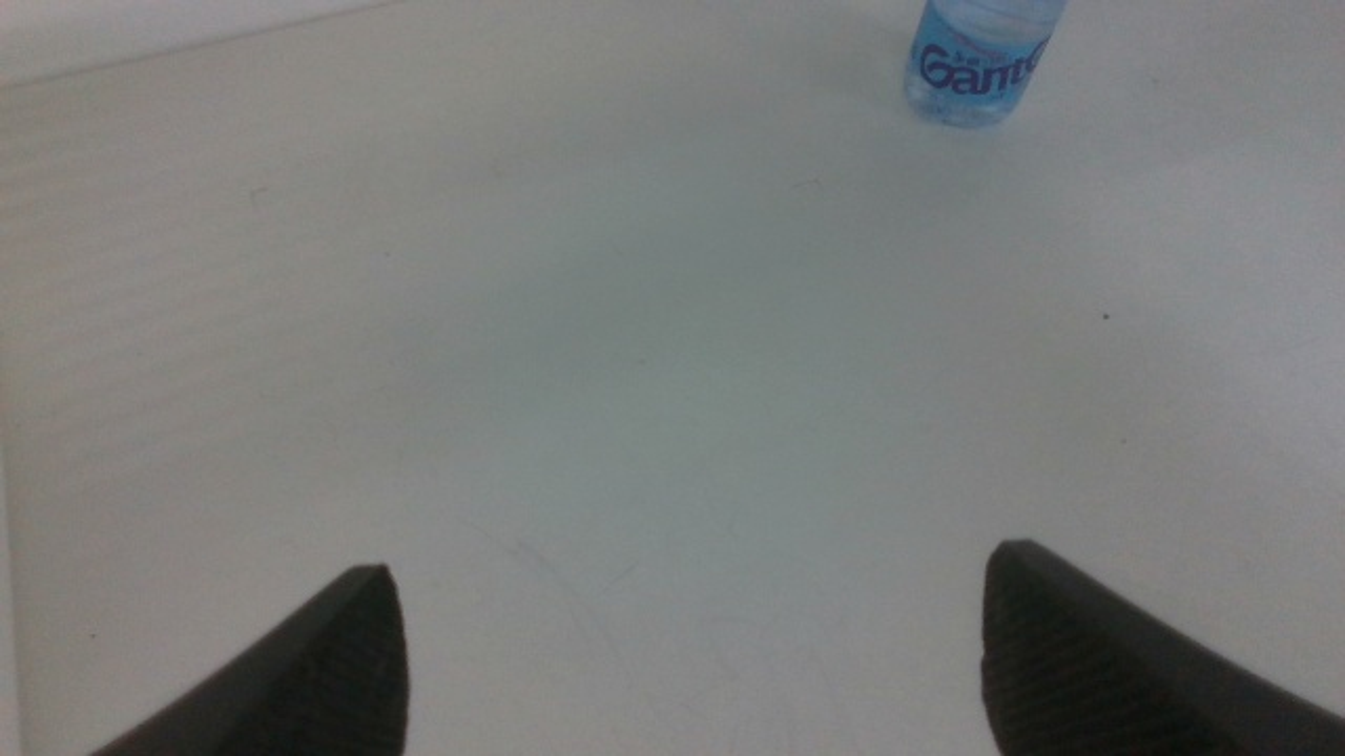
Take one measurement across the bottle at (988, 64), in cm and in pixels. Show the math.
Physical size ≈ 6.5 cm
Endpoints: (908, 64), (1037, 64)
Size in the image = 1037 − 908 = 129 px
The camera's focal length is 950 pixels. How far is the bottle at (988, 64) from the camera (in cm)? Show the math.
Distance from the camera = focal length × physical size ÷ size in the image = 950 × 6.5 ÷ 129 = 47.9 cm
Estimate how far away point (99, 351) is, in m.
0.439
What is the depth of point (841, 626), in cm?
37.1
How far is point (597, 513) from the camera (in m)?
0.397
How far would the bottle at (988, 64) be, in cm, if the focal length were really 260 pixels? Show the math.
Distance from the camera = focal length × physical size ÷ size in the image = 260 × 6.5 ÷ 129 = 13.1 cm
